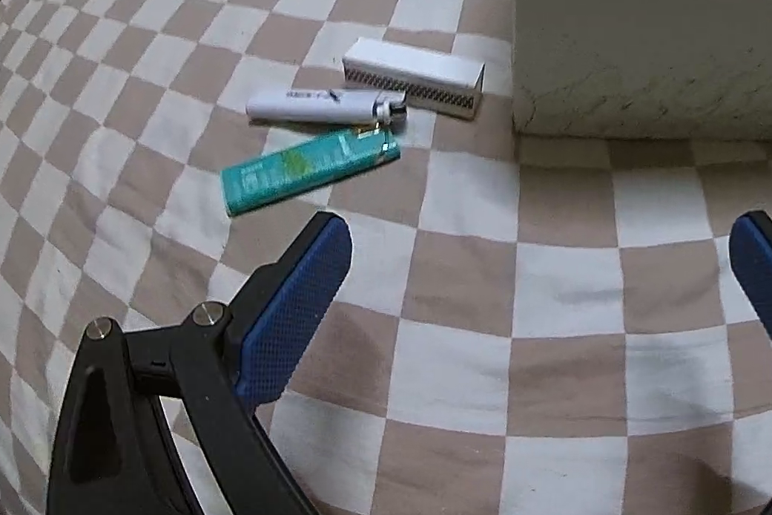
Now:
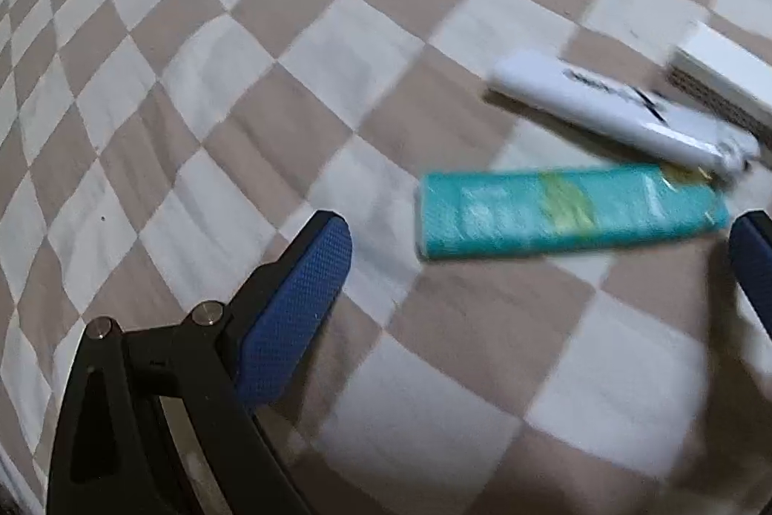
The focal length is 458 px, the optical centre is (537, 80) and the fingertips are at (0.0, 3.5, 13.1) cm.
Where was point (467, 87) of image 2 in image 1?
[240, 121]
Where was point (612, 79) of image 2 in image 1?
[315, 89]
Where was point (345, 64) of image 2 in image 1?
[175, 131]
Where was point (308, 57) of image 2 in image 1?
[154, 134]
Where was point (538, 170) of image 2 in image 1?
[279, 150]
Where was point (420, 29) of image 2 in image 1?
[211, 98]
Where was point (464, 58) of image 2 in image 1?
[236, 105]
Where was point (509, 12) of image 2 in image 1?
[259, 73]
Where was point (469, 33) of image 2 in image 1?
[237, 91]
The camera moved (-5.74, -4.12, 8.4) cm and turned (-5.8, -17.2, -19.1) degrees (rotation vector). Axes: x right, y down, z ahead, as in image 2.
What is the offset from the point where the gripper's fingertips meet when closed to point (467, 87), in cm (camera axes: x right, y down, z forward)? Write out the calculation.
Match in image 1: (240, 121)
Lens distortion: too large to triangulate
Depth ≈ 13.7 cm
Right of the camera = (x − centre x) × depth / focal length = (467 − 537) × 13.7 / 458 = -2.1 cm
Down from the camera = (y − centre y) × depth / focal length = (87 − 80) × 13.7 / 458 = 0.2 cm
Offset = (right, down, depth) − fingertips = (-2.1, 0.2, 13.7) − (0.0, 3.5, 13.1) = (-2.1, -3.3, 0.6) cm
Is that point where the fingertips would close? no
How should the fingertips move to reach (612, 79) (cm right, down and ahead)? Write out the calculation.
Match in image 1: (315, 89)
Lens distortion: too large to triangulate
Depth ≈ 14.3 cm
Right of the camera = (x − centre x) × depth / focal length = (612 − 537) × 14.3 / 458 = 2.3 cm
Down from the camera = (y − centre y) × depth / focal length = (79 − 80) × 14.3 / 458 = 0.0 cm
Offset = (right, down, depth) − fingertips = (2.3, 0.0, 14.3) − (0.0, 3.5, 13.1) = (2.3, -3.5, 1.2) cm
Is that point where the fingertips would close? no
